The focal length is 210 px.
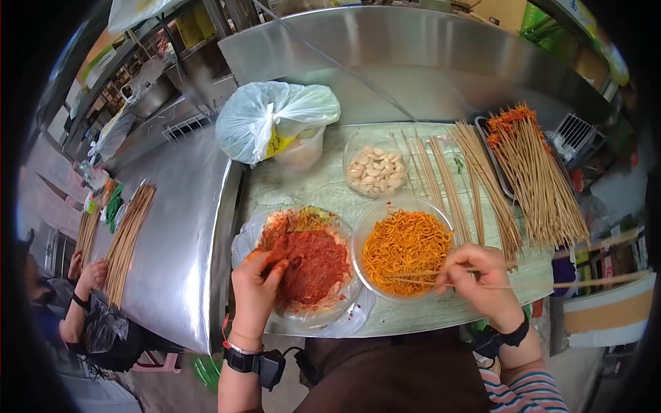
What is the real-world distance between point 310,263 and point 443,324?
0.994 ft

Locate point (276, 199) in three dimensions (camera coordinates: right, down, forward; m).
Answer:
(-0.159, -0.047, 0.508)

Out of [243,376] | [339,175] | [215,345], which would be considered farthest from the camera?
[339,175]

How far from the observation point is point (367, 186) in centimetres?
45.0

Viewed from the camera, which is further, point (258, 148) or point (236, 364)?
point (258, 148)

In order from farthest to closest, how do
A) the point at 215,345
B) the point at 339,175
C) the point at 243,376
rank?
the point at 339,175
the point at 215,345
the point at 243,376

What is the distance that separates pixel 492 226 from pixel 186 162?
2.623ft

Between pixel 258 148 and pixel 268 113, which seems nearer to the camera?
pixel 258 148

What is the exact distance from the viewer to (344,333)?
350 mm

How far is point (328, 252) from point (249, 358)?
0.253m

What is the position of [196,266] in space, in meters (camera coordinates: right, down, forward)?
(-0.274, 0.092, 0.328)

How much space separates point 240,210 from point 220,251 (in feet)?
0.496

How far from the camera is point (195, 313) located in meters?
0.297

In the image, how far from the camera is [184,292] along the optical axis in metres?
0.309

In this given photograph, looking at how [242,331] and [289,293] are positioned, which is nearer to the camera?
[242,331]

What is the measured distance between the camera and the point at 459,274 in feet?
0.661

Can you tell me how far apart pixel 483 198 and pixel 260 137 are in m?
0.521

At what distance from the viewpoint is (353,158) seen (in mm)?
489

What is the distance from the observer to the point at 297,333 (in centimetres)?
36.9

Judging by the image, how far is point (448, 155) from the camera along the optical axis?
0.502 m

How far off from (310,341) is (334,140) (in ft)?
1.774

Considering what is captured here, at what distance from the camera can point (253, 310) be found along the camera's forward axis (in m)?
0.263

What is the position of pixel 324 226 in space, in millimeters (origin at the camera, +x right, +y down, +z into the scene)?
(-32, 15, 417)
